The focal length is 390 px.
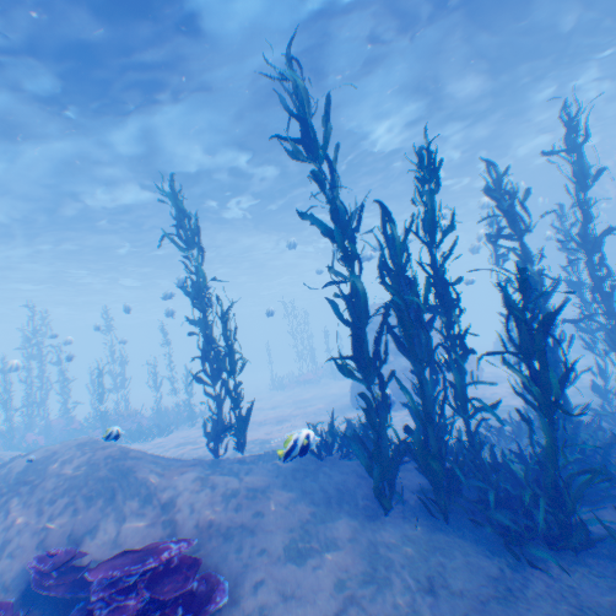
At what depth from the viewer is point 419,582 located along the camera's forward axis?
16.0ft

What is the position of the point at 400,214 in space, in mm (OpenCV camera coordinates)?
(7805, -8096, 33556)

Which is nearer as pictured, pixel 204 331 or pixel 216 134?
pixel 204 331

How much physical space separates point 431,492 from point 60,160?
18.5 meters

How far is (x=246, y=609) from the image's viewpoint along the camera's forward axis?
473 cm

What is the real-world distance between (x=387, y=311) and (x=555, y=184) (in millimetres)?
28345

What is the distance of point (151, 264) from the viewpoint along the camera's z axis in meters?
35.8

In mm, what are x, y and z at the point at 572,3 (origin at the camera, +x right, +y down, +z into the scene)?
(8585, -9972, 12758)

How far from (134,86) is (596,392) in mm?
17027

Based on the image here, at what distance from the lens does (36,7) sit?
364 inches

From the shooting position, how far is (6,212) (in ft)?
66.2

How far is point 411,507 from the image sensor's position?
6.30m

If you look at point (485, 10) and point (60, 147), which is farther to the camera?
point (60, 147)

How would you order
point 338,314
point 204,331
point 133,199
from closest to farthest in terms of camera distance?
point 338,314
point 204,331
point 133,199

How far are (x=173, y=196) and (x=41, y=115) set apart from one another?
339 inches

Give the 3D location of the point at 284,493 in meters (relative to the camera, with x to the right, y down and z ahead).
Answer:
(-0.42, 3.05, 6.67)

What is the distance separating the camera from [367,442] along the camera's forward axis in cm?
796

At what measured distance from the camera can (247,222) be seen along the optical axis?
94.4 ft

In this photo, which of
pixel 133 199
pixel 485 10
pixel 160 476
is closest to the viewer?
pixel 160 476

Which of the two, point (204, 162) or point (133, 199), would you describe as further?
point (133, 199)

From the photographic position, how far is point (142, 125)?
14883 millimetres

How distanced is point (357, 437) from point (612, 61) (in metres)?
19.9

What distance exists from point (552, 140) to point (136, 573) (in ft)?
93.2
